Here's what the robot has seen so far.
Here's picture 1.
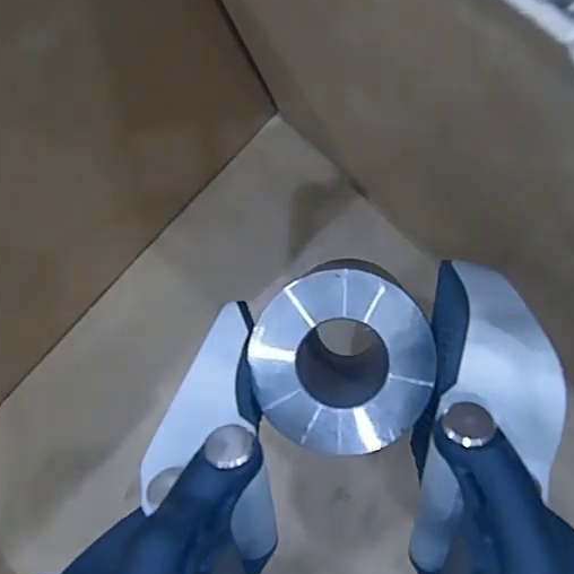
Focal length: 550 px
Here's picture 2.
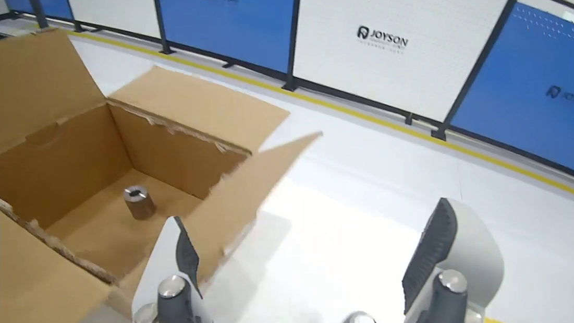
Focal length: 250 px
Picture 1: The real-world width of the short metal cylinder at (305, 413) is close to 0.037 m.
